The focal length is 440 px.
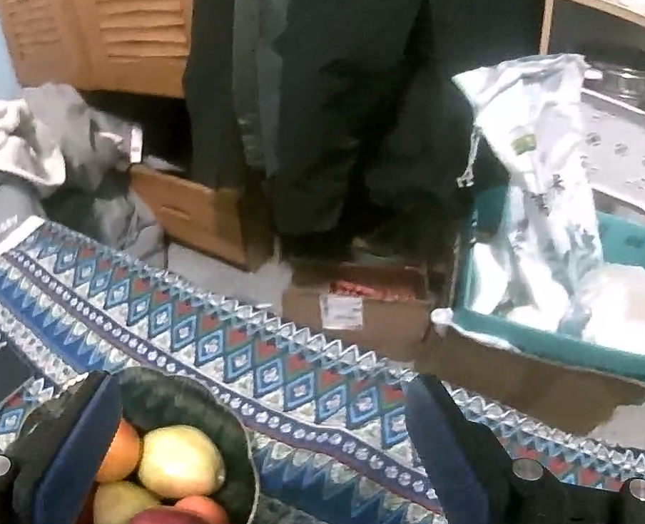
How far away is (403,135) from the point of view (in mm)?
620

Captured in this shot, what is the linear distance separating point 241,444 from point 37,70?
1.091 meters

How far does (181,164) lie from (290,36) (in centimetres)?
57.5

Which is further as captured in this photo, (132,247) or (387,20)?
(132,247)

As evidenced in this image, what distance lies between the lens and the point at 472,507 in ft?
0.238

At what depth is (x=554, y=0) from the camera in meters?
0.528

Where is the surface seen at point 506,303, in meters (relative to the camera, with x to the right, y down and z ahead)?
(0.253, 0.055, 0.566)

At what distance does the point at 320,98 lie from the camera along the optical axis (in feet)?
1.662

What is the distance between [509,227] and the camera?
54.2cm

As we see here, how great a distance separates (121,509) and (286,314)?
544 millimetres

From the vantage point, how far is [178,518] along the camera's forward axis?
232 millimetres

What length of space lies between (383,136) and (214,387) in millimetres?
428

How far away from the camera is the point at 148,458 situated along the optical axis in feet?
0.992

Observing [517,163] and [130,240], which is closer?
[517,163]

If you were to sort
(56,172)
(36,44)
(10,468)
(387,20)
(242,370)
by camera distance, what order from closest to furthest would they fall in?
(10,468) < (242,370) < (387,20) < (56,172) < (36,44)

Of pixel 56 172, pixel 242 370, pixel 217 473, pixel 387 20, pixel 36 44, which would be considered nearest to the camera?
pixel 217 473

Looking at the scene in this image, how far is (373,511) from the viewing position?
31.7cm

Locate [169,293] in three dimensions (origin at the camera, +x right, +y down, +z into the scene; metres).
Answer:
(-0.174, 0.036, 0.482)

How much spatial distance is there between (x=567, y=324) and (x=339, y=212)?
0.368m

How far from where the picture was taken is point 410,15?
470 mm

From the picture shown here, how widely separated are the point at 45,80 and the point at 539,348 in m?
1.208

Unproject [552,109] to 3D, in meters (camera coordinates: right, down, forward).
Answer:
(0.316, -0.202, 0.511)

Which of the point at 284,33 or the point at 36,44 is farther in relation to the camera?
the point at 36,44
